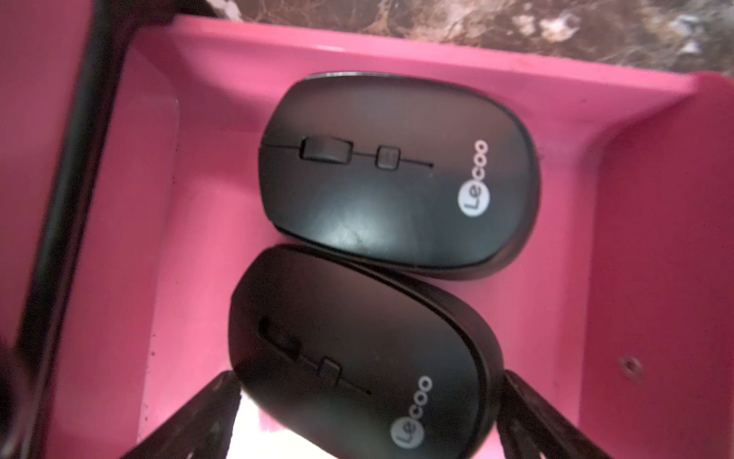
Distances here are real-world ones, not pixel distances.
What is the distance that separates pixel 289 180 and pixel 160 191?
5.9 centimetres

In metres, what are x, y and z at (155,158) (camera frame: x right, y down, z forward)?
(-0.078, -0.027, 0.097)

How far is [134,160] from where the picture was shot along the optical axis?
86 mm

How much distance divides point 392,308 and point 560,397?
8.6 cm

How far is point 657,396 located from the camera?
7.9cm

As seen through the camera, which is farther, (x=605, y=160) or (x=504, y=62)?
(x=605, y=160)

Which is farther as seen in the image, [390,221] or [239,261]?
[239,261]

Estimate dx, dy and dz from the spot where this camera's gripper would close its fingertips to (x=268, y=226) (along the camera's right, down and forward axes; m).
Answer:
(-0.040, -0.054, 0.011)

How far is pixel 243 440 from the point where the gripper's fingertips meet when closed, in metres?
0.056

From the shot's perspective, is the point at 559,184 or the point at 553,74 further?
the point at 559,184

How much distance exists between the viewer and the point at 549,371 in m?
0.104

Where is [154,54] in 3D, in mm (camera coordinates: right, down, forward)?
(-69, -56, 84)

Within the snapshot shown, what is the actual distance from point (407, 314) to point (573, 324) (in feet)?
0.257

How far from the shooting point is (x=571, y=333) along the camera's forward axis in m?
0.104

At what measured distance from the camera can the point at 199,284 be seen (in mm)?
106

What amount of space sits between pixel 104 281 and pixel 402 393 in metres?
0.098

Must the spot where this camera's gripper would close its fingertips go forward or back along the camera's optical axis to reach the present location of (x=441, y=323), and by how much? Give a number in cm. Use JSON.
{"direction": "back", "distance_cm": 2.1}

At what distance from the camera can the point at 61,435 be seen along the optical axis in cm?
7.3

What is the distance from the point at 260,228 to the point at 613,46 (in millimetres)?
173

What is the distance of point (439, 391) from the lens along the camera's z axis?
0.243 feet

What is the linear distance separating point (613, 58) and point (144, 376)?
0.238 meters

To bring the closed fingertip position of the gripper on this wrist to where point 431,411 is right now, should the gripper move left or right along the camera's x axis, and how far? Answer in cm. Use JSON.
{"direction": "right", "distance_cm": 1.9}

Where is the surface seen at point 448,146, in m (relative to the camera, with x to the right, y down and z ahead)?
(0.025, -0.025, 0.077)

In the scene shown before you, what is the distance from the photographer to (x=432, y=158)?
0.252 ft

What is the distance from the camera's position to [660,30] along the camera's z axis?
4.50 inches
